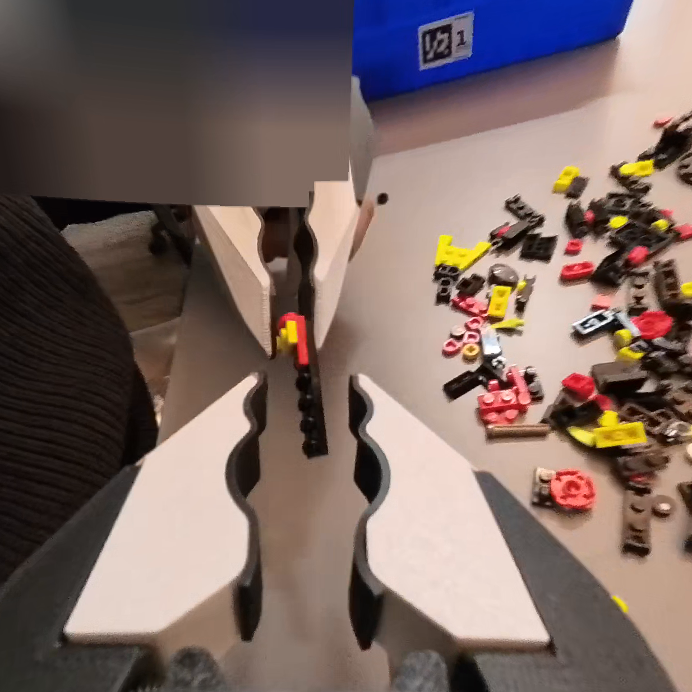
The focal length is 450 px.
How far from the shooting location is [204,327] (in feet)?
0.963

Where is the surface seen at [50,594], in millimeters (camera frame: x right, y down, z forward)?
(-45, 37, 59)

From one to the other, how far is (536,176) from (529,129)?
2.21 inches

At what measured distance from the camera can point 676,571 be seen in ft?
0.531

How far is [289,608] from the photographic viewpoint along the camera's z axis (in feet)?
0.566

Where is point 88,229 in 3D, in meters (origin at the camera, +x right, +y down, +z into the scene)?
(-1.033, -0.443, 1.805)

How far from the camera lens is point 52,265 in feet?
0.761

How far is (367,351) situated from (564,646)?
20.1cm

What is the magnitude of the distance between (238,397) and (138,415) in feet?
0.580

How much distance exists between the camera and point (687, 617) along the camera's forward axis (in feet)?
0.499

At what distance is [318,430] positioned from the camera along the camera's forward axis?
0.147m

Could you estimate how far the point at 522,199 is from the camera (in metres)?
0.312

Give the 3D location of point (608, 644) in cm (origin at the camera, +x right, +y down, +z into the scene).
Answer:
(3.6, 4.2, 6.0)

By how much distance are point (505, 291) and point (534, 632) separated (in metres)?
0.211

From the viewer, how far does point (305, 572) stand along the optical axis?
182 mm

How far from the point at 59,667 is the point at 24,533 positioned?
0.551 ft

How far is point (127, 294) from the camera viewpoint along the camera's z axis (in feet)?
4.885
